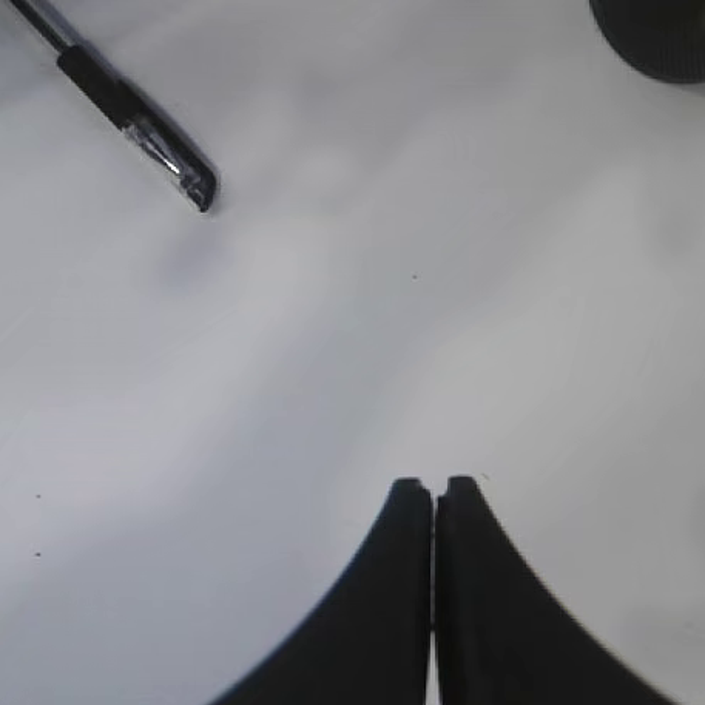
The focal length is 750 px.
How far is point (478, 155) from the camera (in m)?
0.29
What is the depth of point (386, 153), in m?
0.29
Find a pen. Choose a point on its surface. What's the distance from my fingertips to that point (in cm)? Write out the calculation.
Where the fingertips would meet: pixel (431, 499), depth ~ 12.1 cm
Pen: pixel (114, 96), depth ~ 26.5 cm
Forward = object depth - fingertip depth = 26.5 - 12.1 = 14.4 cm
Right of the fingertips ~ -11.1 cm
Down from the fingertips ~ -11.0 cm
Distance = sqrt(forward**2 + right**2 + down**2) = sqrt(14.4**2 + (-11.1)**2 + (-11.0)**2) = 21.3 cm
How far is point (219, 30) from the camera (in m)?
0.28
